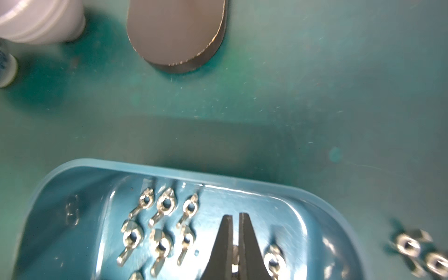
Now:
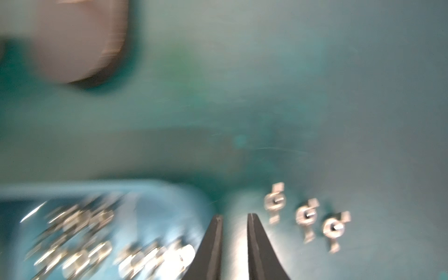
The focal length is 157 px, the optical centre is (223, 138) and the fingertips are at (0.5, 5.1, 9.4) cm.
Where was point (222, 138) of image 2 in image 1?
[316, 147]
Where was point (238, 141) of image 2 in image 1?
[334, 154]
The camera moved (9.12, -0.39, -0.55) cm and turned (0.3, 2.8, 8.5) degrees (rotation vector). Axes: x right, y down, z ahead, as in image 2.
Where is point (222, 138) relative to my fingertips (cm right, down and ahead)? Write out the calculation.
Same point in image 1: (316, 147)
Lens distortion: small
With the camera's turn undone = (316, 147) rotated by (-0.3, -2.8, -8.5) degrees = (306, 135)
Shift in x = 306 - 222 = 84 px
Pixels from centre = 306 - 223 = 83 px
Depth = (focal length · move right - pixels from centre · move ahead) / shift = (157 · 9.12 - 83 · (-0.55)) / 84 = (1431.84 - (-45.65)) / 84 = 1477.49 / 84 = 17.6 cm
Right of the camera = (x - centre x) · depth / focal length = (222 - 223) · 17.6 / 157 = -0.1 cm
Down from the camera = (y - centre y) · depth / focal length = (138 - 138) · 17.6 / 157 = 0.0 cm
From the fingertips = (right, down, depth) - fingertips = (-0.1, 0.0, 17.6) - (0.5, 5.1, 9.4) = (-0.6, -5.1, 8.2) cm
Between the fingers? no
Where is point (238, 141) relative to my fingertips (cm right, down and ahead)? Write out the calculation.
Same point in image 1: (334, 154)
Lens distortion: small
With the camera's turn undone = (334, 154) rotated by (-0.3, -2.8, -8.5) degrees = (324, 139)
Shift in x = 324 - 238 = 86 px
Pixels from centre = 324 - 223 = 101 px
Depth = (focal length · move right - pixels from centre · move ahead) / shift = (157 · 9.12 - 101 · (-0.55)) / 86 = (1431.84 - (-55.55)) / 86 = 1487.39 / 86 = 17.3 cm
Right of the camera = (x - centre x) · depth / focal length = (238 - 223) · 17.3 / 157 = 1.7 cm
Down from the camera = (y - centre y) · depth / focal length = (141 - 138) · 17.3 / 157 = 0.3 cm
From the fingertips = (right, down, depth) - fingertips = (1.7, 0.3, 17.3) - (0.5, 5.1, 9.4) = (1.2, -4.8, 7.9) cm
Between the fingers? no
